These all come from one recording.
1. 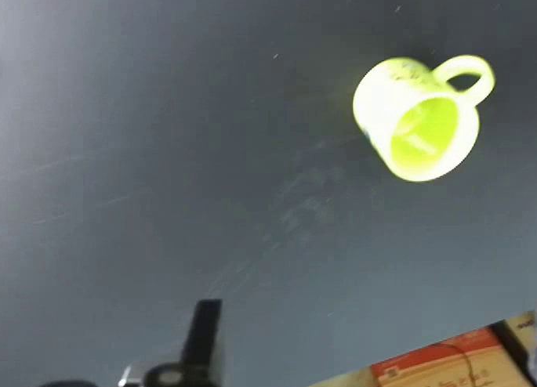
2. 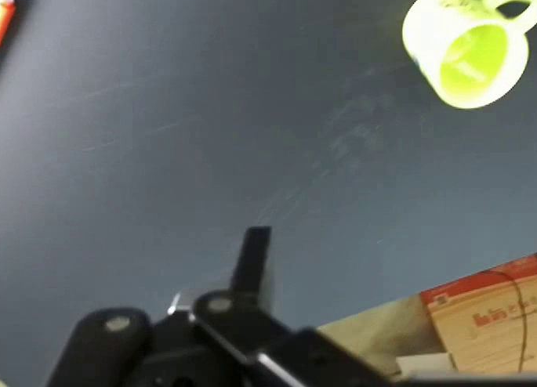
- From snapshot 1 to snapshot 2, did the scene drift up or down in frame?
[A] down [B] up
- [B] up
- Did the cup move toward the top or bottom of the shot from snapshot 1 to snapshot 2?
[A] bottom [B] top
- [B] top
